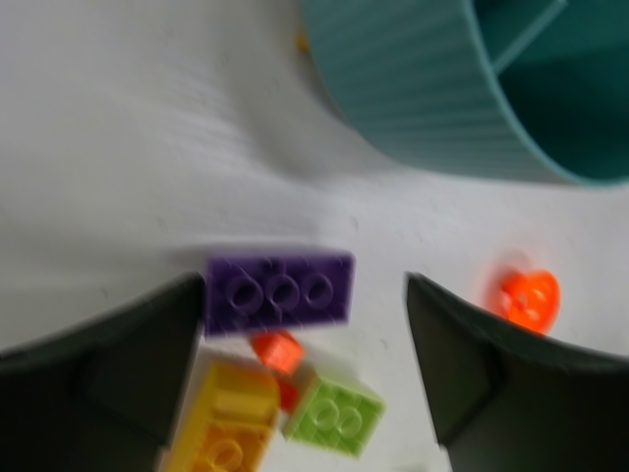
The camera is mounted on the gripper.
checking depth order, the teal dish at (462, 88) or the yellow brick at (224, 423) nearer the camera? the teal dish
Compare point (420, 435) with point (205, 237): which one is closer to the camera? point (205, 237)
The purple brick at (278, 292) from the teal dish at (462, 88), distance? 10 centimeters
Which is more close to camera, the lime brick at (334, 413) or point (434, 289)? point (434, 289)
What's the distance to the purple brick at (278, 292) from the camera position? 16 centimeters
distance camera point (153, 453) 10 centimeters
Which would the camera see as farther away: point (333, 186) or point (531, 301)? point (531, 301)
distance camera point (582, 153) 15 centimeters
